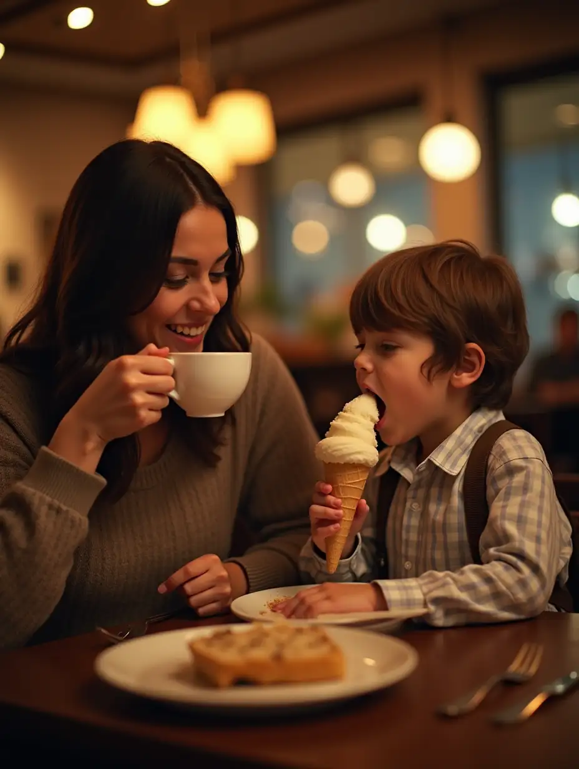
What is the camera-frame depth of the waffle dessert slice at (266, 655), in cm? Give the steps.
Edges: (191, 658), (340, 649)
Physical size parallel to the image plane ≈ 15.2 cm
Size in pixels = √((340 − 191)² + (658 − 649)²) = 149 px
Focal length ≈ 940 px
Depth = focal length × physical size / size in pixels = 940 × 15.2 / 149 = 95.9 cm
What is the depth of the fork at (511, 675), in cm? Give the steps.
Edges: (447, 718), (542, 646)
Physical size parallel to the image plane ≈ 12.9 cm
Size in pixels = √((542 − 447)² + (718 − 646)²) = 119 px
Depth = focal length × physical size / size in pixels = 940 × 12.9 / 119 = 101.9 cm
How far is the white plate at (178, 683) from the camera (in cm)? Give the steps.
Edges: (94, 665), (415, 669)
Physical size parallel to the image plane ≈ 34.2 cm
Size in pixels = √((415 − 94)² + (669 − 665)²) = 321 px
Depth = focal length × physical size / size in pixels = 940 × 34.2 / 321 = 100.1 cm
